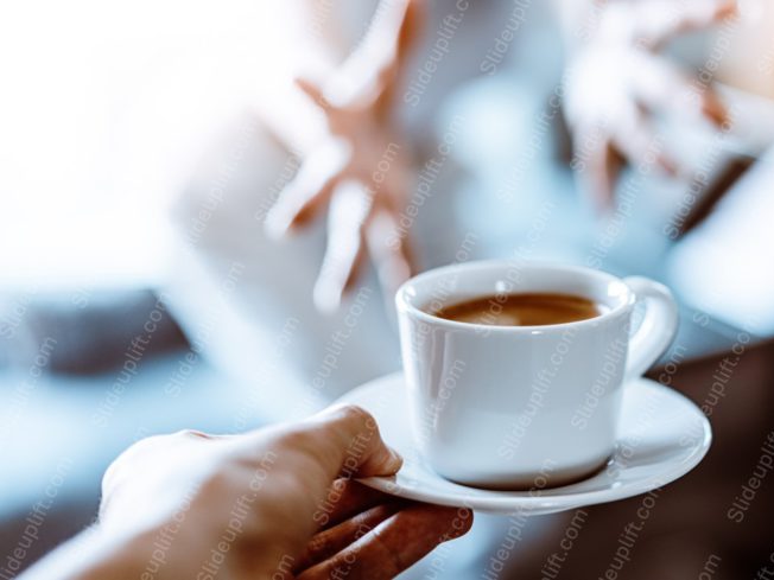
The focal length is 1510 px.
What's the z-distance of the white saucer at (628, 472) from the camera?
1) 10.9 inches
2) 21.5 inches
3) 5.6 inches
2)
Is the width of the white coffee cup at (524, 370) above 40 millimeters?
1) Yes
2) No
1)
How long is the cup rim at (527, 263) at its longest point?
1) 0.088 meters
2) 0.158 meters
1)
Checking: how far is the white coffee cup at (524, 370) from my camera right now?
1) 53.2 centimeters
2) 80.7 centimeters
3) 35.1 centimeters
1)
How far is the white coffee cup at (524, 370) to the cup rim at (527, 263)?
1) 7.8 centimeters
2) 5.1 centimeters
1)
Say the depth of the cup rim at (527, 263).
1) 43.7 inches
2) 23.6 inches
2)
